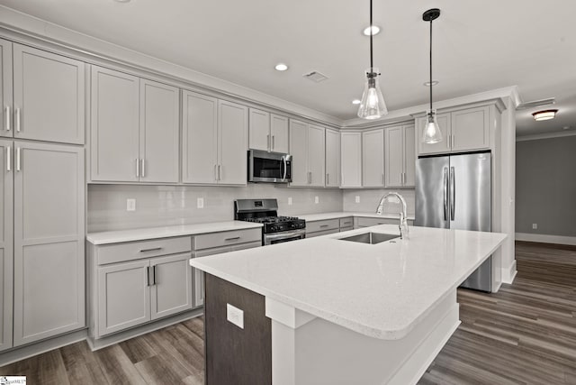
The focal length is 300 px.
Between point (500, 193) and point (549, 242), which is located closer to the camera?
point (500, 193)

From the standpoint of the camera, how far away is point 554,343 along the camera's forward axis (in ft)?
7.96

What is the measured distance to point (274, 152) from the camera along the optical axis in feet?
13.2

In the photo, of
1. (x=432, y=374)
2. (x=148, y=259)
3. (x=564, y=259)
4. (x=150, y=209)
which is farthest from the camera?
(x=564, y=259)

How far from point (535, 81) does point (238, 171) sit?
3.70 metres

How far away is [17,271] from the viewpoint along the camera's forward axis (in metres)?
2.15

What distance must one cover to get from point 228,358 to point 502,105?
430 cm

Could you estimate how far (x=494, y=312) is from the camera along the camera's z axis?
3035mm

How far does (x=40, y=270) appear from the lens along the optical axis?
2.25 metres

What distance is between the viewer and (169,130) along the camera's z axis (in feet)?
9.89

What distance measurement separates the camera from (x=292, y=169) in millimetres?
4363

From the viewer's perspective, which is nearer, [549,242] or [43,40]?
[43,40]

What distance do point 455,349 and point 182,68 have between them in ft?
11.7

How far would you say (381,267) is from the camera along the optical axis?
4.65 feet

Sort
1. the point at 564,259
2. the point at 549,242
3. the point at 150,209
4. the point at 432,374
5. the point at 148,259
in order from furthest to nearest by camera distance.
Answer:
the point at 549,242 > the point at 564,259 > the point at 150,209 > the point at 148,259 > the point at 432,374

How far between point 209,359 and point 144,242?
1.32m

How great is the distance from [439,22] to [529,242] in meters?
6.84

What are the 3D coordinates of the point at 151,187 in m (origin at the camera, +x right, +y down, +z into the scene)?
(-1.44, -0.05, 3.14)

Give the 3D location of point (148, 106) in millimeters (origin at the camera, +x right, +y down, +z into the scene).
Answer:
(-1343, -820, 2857)

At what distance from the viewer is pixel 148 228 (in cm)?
305

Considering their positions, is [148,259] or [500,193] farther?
[500,193]

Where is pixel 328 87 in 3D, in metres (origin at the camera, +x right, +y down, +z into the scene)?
(0.50, -1.30, 3.70)

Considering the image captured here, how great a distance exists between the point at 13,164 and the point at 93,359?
5.00ft
